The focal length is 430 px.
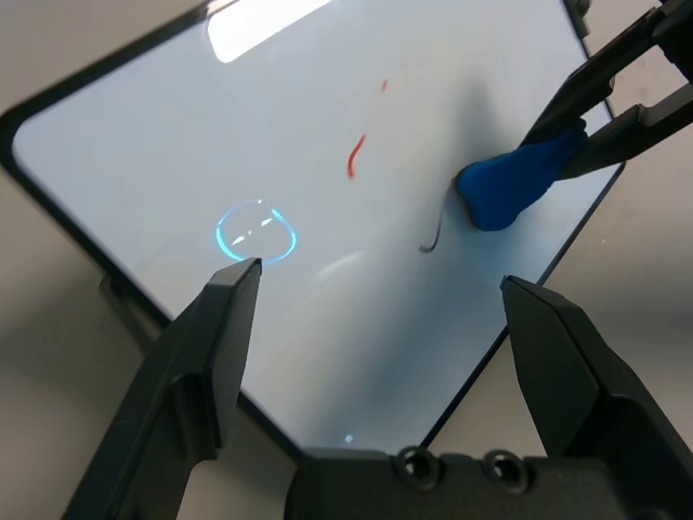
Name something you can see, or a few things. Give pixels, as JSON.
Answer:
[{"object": "thin dark curl", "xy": [436, 237]}]

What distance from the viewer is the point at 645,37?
0.17m

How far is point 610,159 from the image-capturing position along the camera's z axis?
207 millimetres

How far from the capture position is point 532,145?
0.23 metres

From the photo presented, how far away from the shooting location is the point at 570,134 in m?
0.23

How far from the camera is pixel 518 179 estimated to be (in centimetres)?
23.2

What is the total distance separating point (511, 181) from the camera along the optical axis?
0.763 feet
